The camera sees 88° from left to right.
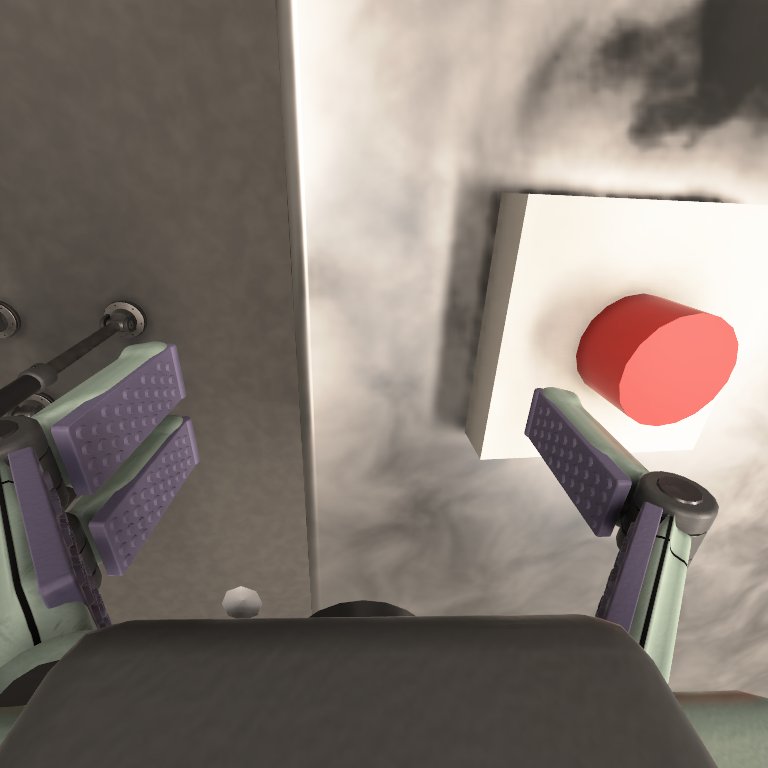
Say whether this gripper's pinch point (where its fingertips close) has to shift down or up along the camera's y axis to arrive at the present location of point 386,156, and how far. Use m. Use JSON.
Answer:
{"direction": "up", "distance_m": 0.099}

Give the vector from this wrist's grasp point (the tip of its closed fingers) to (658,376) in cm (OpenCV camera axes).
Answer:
(11.3, -1.2, 2.1)

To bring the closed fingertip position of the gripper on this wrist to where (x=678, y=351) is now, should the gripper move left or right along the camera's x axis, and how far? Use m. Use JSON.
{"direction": "right", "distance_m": 0.118}

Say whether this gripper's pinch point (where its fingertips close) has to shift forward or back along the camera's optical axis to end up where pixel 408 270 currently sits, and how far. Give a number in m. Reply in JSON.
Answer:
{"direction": "forward", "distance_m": 0.045}

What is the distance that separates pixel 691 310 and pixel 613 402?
4.3 cm

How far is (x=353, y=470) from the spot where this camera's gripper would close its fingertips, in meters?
0.099

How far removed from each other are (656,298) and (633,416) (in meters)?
0.049

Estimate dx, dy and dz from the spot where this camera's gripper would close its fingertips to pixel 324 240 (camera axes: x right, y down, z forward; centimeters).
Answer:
(-1.8, -7.0, 3.5)

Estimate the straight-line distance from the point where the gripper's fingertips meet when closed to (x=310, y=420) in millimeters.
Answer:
80

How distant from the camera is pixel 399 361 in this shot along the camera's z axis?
197 mm

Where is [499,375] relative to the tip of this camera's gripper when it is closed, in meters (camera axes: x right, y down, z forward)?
(0.059, -0.013, 0.046)

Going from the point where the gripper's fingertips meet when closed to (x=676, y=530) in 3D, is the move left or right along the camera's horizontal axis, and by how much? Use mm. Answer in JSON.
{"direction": "right", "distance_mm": 68}

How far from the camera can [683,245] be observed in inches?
6.39

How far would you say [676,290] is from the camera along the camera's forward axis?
0.171 m

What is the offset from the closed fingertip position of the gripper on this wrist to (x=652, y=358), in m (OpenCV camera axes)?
(0.108, -0.019, 0.017)

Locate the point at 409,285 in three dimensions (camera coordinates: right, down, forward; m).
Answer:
(0.012, -0.045, 0.180)

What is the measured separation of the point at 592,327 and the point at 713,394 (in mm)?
53

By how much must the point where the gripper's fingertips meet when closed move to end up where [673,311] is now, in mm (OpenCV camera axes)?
(115, -36, 16)

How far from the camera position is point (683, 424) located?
0.206 m

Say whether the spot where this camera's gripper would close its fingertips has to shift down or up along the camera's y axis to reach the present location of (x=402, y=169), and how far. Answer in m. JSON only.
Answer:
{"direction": "up", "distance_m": 0.095}
